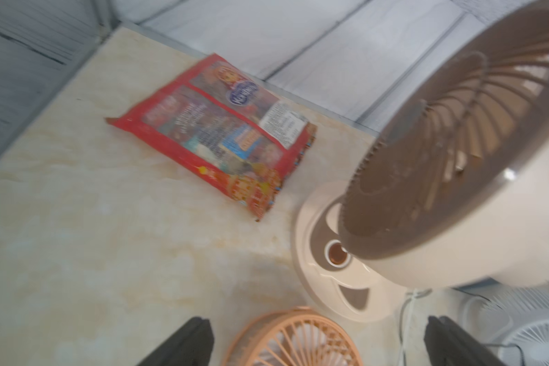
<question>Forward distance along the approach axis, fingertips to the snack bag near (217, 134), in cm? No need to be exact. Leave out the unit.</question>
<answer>26</answer>
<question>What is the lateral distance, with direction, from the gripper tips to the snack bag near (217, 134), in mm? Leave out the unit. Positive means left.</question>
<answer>+129</answer>
